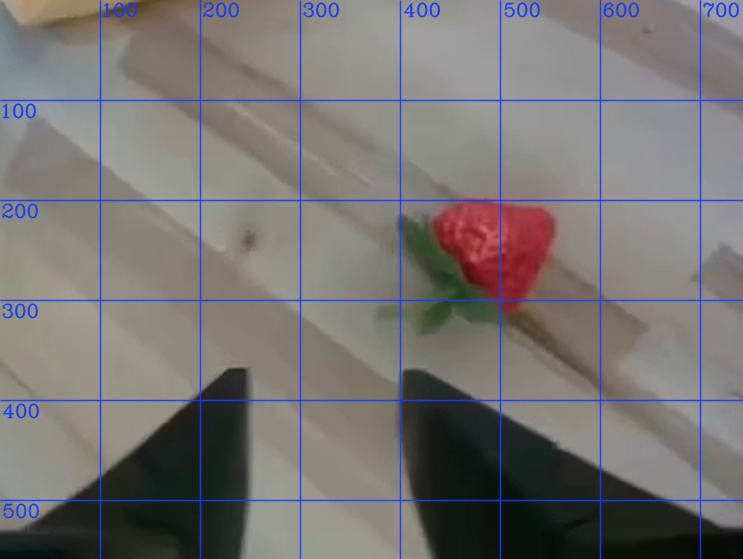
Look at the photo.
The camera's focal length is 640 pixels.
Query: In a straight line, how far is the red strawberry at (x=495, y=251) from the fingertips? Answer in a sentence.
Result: Distance is 7.0 centimeters.
